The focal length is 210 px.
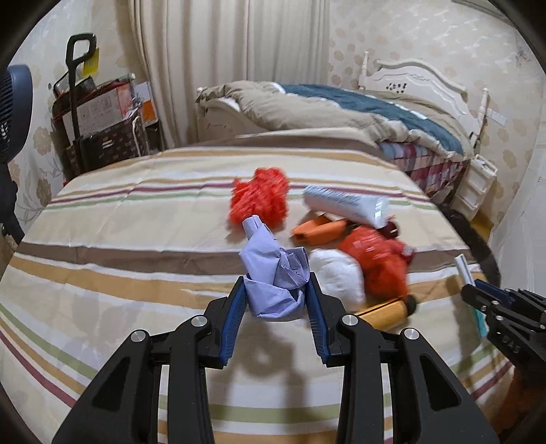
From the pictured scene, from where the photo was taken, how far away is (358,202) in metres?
0.195

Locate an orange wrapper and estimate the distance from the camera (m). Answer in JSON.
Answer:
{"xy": [317, 232], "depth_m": 0.199}

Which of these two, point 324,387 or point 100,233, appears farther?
point 100,233

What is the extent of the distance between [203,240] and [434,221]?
0.319 m

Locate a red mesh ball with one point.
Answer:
[260,202]

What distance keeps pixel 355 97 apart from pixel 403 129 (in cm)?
92.1

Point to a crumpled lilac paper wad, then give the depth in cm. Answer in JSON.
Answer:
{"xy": [273, 277], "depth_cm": 11.0}

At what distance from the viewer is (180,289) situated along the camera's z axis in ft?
0.540

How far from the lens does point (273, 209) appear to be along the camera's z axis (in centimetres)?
20.7

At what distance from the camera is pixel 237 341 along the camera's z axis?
0.137 meters

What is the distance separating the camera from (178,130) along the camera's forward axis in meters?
1.621

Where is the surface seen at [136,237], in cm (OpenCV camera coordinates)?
(-16.1, 0.9, 20.5)

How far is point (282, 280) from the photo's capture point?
0.110 meters

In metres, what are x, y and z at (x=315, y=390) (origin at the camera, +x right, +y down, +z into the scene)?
(0.028, 0.110, 0.110)

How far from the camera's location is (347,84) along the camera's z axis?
210.7cm

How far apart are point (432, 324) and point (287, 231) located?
179 millimetres

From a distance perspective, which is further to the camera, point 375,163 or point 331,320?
point 375,163

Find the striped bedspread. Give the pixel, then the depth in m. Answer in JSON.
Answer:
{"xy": [119, 239], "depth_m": 0.201}

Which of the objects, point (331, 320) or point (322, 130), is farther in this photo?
point (322, 130)

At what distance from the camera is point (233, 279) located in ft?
0.580

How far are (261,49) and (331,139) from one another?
1.900 m

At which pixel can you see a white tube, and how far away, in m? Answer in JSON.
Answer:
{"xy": [347, 204], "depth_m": 0.199}
